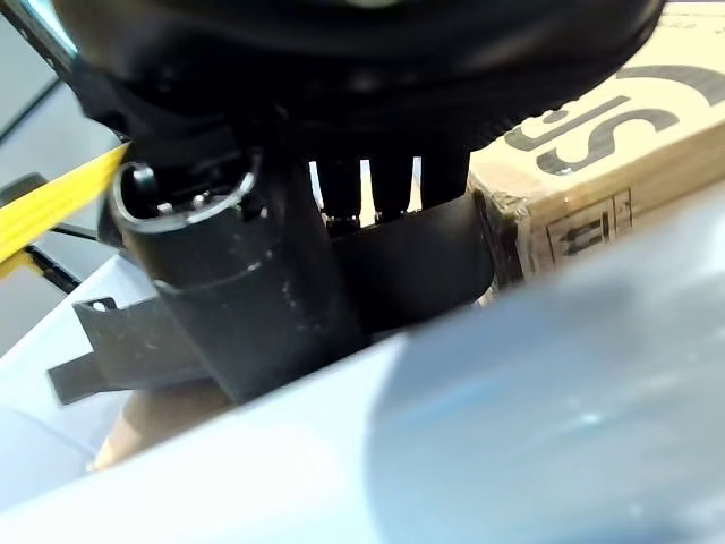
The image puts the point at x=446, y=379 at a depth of 91 mm.
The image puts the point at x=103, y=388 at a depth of 177 mm.
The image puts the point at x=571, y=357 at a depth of 85 mm.
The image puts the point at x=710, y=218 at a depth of 96 mm.
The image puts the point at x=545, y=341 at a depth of 89 mm.
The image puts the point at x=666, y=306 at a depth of 87 mm.
